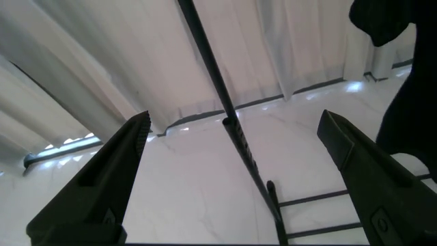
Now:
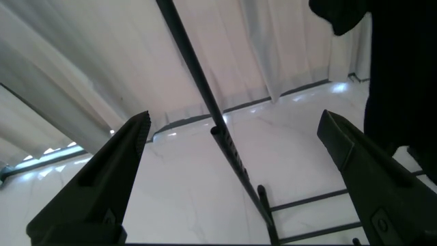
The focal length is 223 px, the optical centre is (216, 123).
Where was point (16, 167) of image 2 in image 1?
[38, 155]
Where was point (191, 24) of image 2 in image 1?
[206, 21]
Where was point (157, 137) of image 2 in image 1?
[170, 130]
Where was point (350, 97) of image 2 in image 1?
[365, 96]
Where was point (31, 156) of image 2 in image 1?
[51, 145]
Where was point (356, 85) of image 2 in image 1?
[371, 84]
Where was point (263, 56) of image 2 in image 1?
[277, 53]
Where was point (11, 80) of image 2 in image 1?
[37, 72]
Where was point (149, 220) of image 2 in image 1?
[160, 210]
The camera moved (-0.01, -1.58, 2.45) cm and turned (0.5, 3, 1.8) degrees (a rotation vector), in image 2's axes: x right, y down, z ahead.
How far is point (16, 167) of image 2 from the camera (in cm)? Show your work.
Match in image 1: (38, 155)
Lens distortion: small
Corrected for the turn = (38, 155) rotated by (-0.5, -3, -1.8) degrees = (19, 165)
Parallax in x = 19 - 16 = 3 px, too small to triangulate
Depth: about 180.0 cm
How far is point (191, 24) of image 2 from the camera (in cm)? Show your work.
Match in image 1: (206, 21)
Lens distortion: small
Corrected for the turn = (206, 21) rotated by (-0.5, -3, -1.8) degrees = (191, 23)
Parallax in y = 23 - 24 = -1 px, too small to triangulate
Depth: about 113.2 cm
